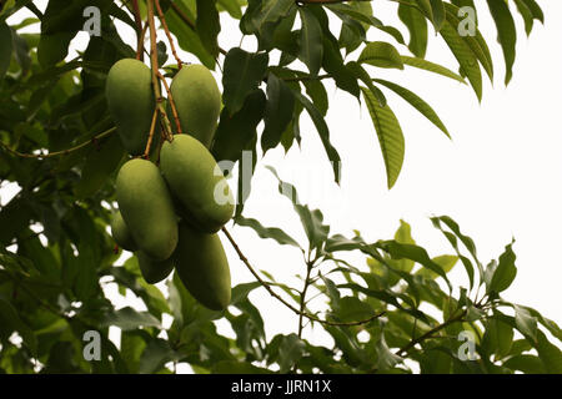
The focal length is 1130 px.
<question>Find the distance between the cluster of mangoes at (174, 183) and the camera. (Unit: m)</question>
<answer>Roughly 1.181m from the viewpoint.</answer>
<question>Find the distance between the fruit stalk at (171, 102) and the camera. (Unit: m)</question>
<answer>Roughly 1.218m from the viewpoint.</answer>
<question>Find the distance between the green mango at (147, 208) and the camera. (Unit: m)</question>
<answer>Roughly 1.164m from the viewpoint.</answer>
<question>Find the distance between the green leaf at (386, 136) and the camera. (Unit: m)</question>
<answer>Roughly 1.707m from the viewpoint.</answer>
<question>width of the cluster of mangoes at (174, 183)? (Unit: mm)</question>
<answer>Roughly 113mm.</answer>
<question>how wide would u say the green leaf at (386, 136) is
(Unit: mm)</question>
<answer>I'd estimate 36mm.</answer>
